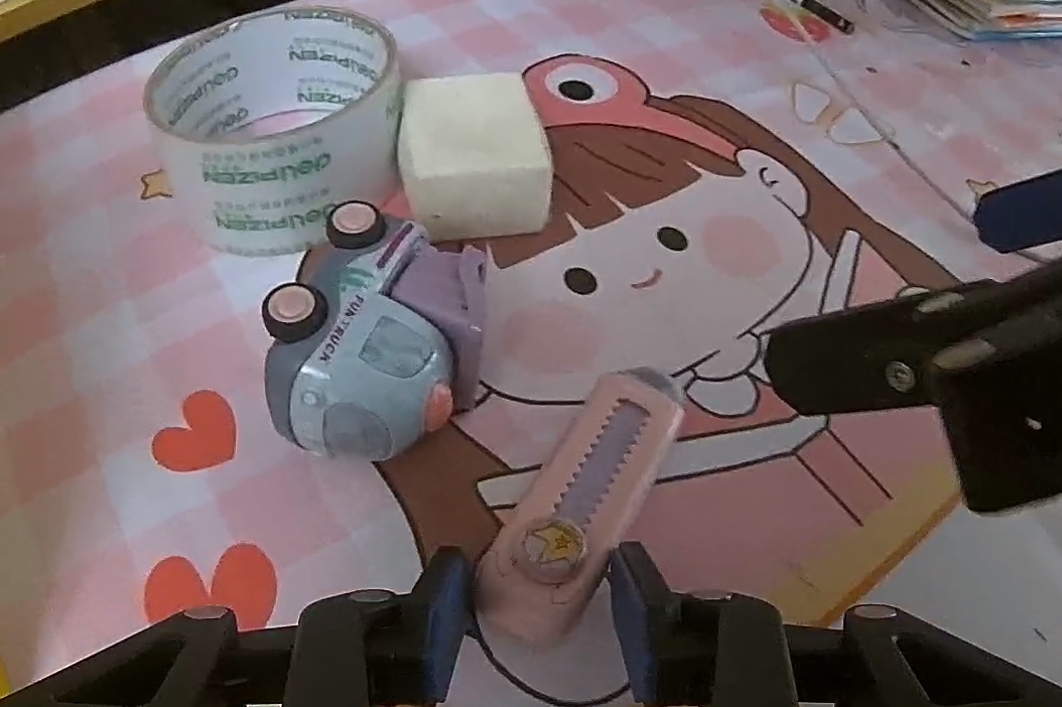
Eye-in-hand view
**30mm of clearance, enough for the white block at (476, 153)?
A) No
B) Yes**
A

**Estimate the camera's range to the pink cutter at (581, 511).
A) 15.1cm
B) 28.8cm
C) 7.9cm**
A

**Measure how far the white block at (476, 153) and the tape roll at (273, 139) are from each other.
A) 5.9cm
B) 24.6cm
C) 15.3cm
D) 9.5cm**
A

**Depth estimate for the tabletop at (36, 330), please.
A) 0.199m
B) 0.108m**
A

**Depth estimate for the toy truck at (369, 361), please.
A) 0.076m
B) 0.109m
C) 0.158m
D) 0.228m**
C

